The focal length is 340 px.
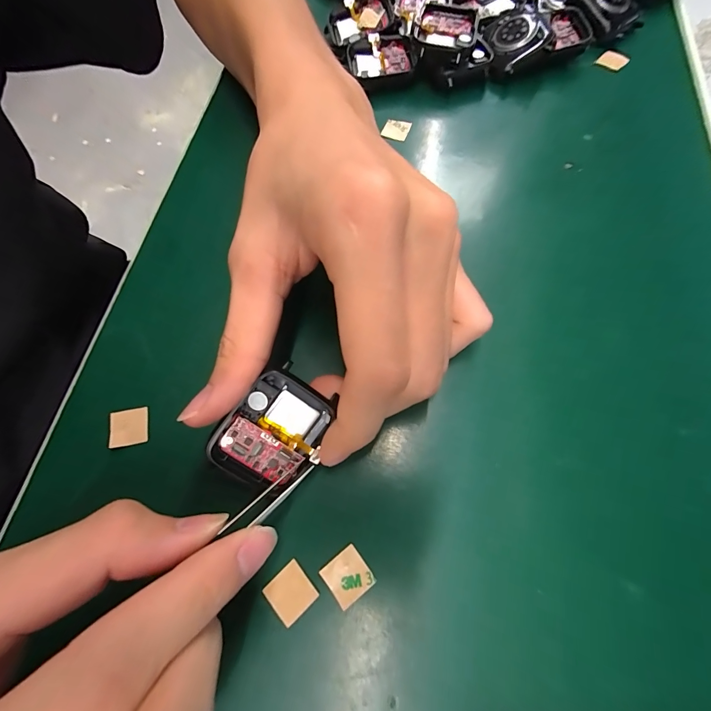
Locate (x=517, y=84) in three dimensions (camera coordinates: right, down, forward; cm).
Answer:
(10.0, -16.8, 20.8)

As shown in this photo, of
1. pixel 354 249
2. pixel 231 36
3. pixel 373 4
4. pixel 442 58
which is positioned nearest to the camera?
pixel 354 249

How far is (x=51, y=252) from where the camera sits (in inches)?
10.15

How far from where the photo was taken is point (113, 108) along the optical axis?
134.3 cm

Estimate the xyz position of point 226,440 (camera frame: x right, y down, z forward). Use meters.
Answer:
(-0.048, 0.032, 0.125)

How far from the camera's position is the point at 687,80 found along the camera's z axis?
200 mm

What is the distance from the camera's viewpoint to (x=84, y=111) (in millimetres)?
1318

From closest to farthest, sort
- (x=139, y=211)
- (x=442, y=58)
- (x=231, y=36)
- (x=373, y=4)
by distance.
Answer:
(x=231, y=36) → (x=442, y=58) → (x=373, y=4) → (x=139, y=211)

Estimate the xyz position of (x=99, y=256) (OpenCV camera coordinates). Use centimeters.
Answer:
(-26.8, -10.3, 35.3)

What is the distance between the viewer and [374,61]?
0.708 feet

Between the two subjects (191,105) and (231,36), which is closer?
(231,36)

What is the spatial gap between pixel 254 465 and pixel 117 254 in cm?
37.1

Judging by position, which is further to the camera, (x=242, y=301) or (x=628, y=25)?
(x=628, y=25)

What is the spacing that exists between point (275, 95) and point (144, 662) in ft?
0.604

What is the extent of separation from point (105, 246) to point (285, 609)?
1.328ft

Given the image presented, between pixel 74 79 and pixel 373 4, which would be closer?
pixel 373 4

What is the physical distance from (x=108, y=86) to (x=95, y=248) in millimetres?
1557

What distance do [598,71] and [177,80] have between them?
1822mm

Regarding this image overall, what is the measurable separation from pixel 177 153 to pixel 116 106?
1.210ft

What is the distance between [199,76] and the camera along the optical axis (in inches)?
56.69

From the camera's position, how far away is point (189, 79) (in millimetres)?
1435

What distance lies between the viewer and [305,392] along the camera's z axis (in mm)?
127

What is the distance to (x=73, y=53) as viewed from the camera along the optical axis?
0.221 metres
